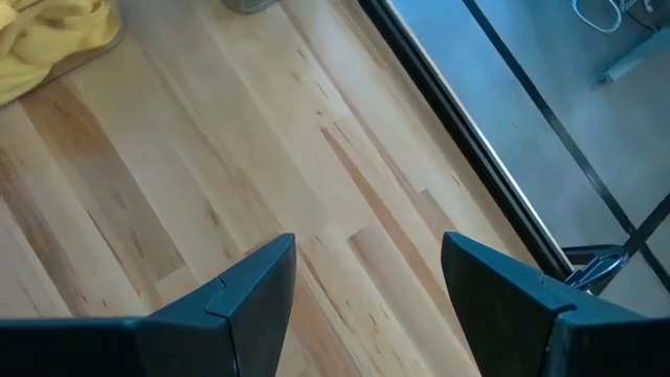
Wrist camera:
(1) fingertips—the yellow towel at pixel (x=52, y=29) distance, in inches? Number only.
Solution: 12.7
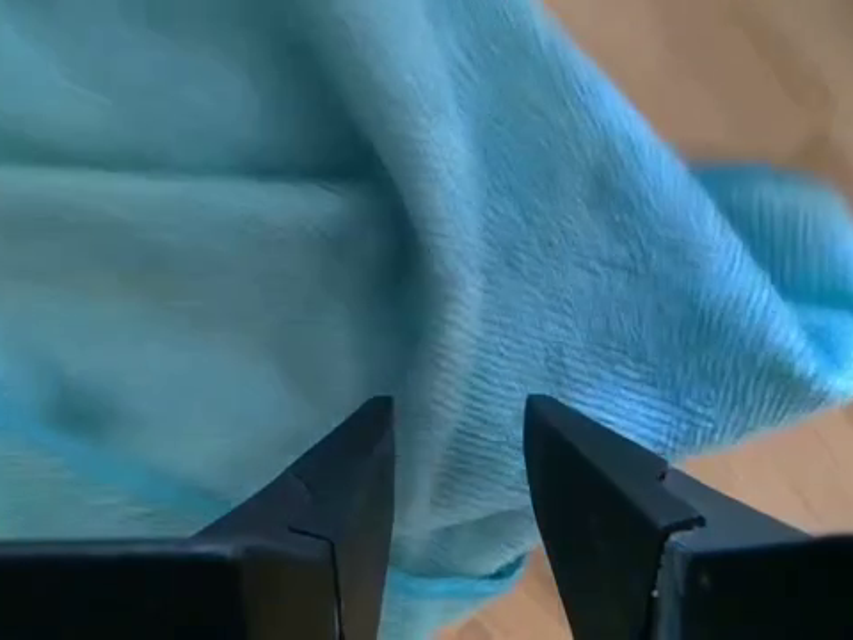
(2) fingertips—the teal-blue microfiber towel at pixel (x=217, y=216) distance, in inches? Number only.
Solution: 2.5
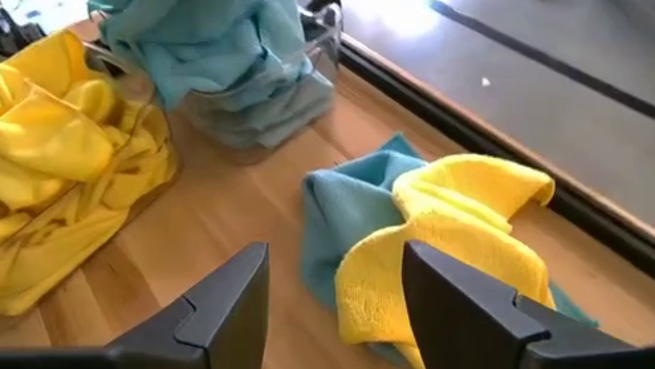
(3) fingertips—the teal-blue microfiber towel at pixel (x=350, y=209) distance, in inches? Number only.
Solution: 9.0
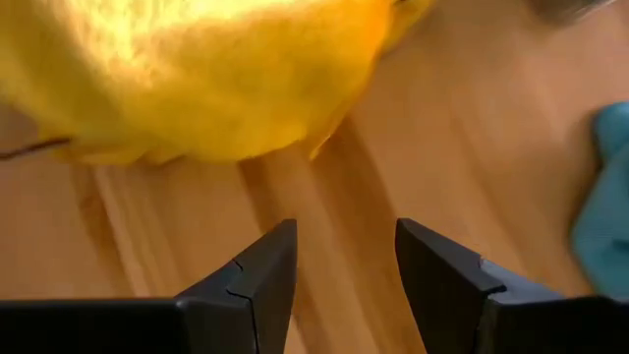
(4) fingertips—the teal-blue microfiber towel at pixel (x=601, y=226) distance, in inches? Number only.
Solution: 7.8
